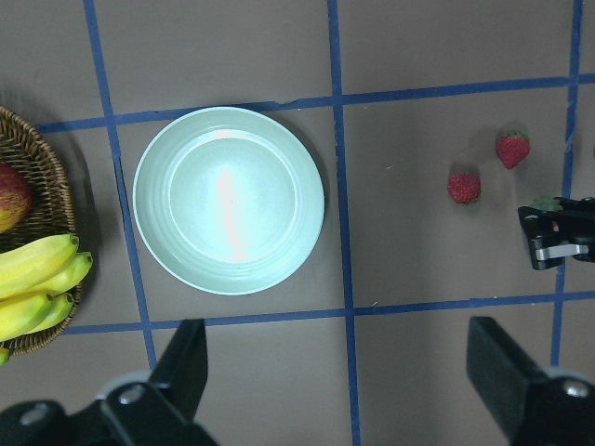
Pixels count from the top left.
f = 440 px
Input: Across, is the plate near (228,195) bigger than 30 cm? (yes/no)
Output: No
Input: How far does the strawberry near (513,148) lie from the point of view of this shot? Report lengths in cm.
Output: 42.7 cm from the camera.
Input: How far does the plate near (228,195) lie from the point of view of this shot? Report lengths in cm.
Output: Looks like 46.2 cm.
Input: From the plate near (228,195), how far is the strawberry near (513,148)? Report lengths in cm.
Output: The distance is about 29.2 cm.
